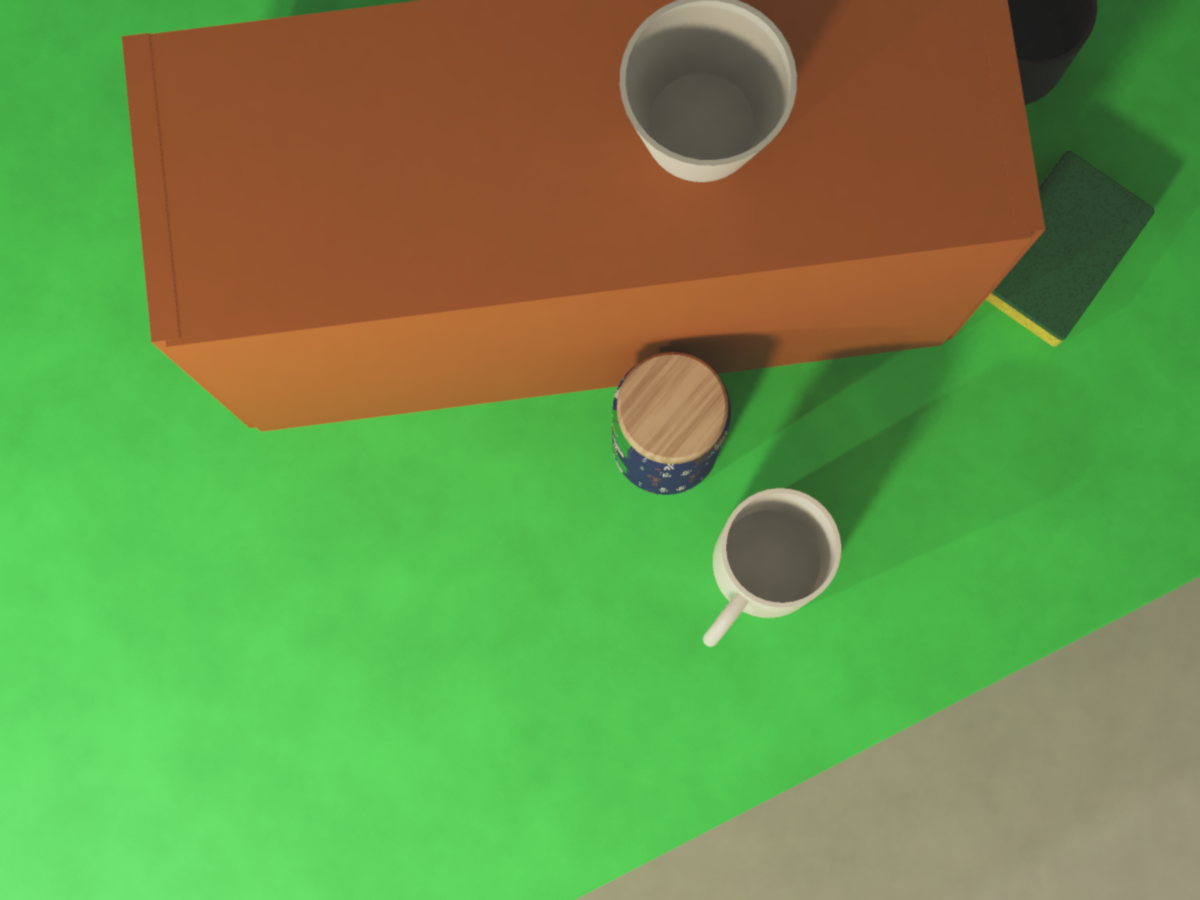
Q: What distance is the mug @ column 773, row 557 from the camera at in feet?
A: It's roughly 4.5 ft from the lens.
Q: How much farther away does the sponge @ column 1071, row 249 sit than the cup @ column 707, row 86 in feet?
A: Estimated 0.9 ft.
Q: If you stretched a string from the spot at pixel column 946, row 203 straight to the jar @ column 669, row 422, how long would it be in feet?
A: Around 0.8 ft, point to point.
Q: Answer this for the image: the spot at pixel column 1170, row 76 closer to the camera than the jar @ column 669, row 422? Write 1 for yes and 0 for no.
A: 0
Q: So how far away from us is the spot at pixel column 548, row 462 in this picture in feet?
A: 4.5 ft from the camera.
